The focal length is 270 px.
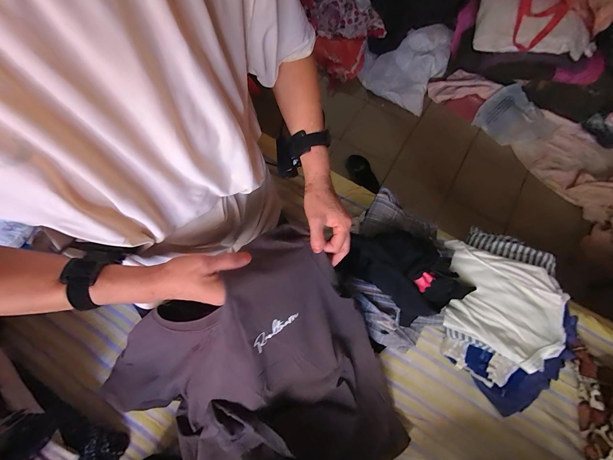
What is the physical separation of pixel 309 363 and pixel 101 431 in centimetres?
44.4

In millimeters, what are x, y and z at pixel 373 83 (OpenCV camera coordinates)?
(356, -777, 1414)

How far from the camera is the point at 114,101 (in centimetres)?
20.4

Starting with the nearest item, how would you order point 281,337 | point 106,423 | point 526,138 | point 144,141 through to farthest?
1. point 144,141
2. point 281,337
3. point 106,423
4. point 526,138

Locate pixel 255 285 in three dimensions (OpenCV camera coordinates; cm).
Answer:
(-7.1, 7.7, 37.4)

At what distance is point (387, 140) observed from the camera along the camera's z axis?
4.668 ft

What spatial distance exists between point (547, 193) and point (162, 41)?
1.690 meters

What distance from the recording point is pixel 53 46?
0.525ft

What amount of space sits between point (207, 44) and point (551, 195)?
1653mm

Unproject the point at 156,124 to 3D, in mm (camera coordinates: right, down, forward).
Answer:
(-133, -94, 238)

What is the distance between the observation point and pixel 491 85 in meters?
1.356

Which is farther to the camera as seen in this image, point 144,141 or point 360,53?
point 360,53

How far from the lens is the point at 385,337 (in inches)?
23.61

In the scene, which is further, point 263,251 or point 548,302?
point 548,302

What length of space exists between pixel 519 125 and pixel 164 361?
1739 mm

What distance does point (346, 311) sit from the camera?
51.0 cm

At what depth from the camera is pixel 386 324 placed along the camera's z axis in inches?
23.25

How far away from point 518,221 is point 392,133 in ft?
2.662

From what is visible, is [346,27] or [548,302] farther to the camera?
[346,27]

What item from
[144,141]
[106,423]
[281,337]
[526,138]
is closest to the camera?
[144,141]

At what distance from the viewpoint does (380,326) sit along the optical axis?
59.3 centimetres

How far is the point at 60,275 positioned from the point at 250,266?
0.702 feet

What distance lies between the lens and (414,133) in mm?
1567
